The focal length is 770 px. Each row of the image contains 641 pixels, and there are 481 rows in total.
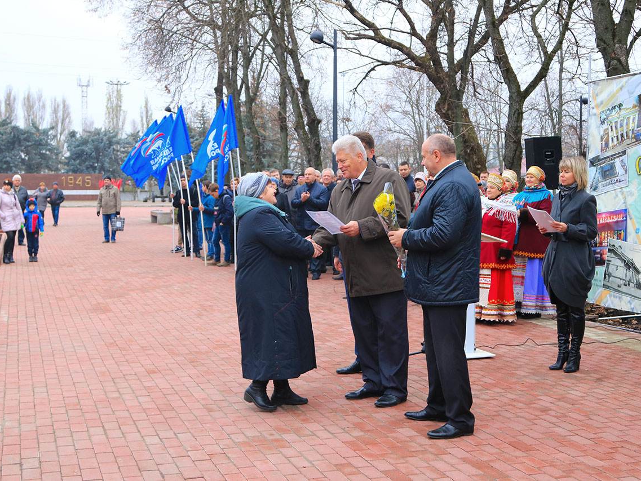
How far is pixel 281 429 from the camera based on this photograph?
221 inches

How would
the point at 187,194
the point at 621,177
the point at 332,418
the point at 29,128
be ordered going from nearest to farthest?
1. the point at 332,418
2. the point at 621,177
3. the point at 187,194
4. the point at 29,128

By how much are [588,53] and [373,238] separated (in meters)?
12.7

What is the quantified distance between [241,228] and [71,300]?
688 centimetres

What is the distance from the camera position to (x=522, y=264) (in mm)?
10306

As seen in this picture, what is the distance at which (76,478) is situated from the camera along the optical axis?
183 inches

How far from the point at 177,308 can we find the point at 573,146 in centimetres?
3462

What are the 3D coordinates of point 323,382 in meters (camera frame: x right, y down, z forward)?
(0.03, 1.29, 6.97)

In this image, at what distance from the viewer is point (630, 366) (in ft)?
25.0

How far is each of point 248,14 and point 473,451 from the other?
729 inches

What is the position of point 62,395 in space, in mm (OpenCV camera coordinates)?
(-2216, 1331, 6547)

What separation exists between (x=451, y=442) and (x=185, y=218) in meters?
14.9

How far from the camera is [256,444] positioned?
17.4 feet

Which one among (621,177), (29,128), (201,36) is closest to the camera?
(621,177)

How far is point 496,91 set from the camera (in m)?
23.6

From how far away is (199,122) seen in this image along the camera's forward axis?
56533 millimetres

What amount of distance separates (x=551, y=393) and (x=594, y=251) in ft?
11.6

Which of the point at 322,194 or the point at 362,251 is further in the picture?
the point at 322,194

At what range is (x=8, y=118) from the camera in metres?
69.5

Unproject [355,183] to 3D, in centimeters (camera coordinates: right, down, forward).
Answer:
(29, -47, 631)

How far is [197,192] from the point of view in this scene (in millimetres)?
19364

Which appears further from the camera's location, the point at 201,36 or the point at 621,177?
the point at 201,36

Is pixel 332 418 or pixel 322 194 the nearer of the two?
pixel 332 418
